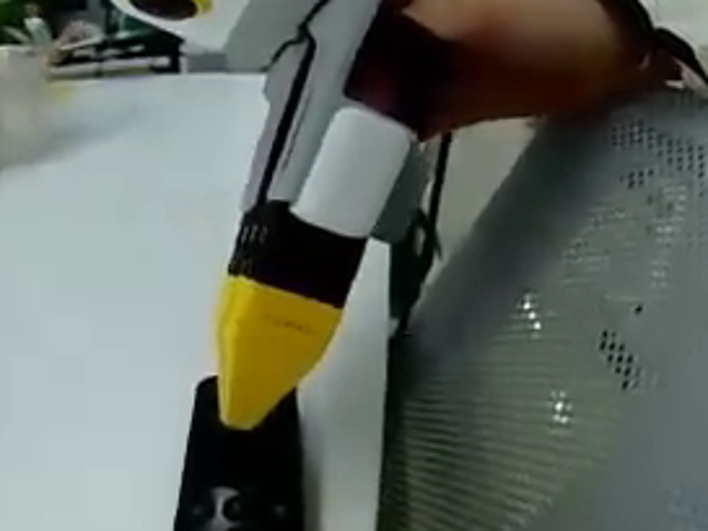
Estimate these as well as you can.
farthest of pixel (291, 66) and pixel (685, 260)	Pixel (291, 66).
foreground pick, pixel (136, 161) vs pixel (185, 413)	Pixel (185, 413).
pixel (610, 301) distance from viewpoint	15.5 cm.
less depth (pixel (149, 446) vs pixel (348, 374))	Pixel (149, 446).
Euclidean pixel (291, 66)–pixel (185, 413)	13.5 cm.
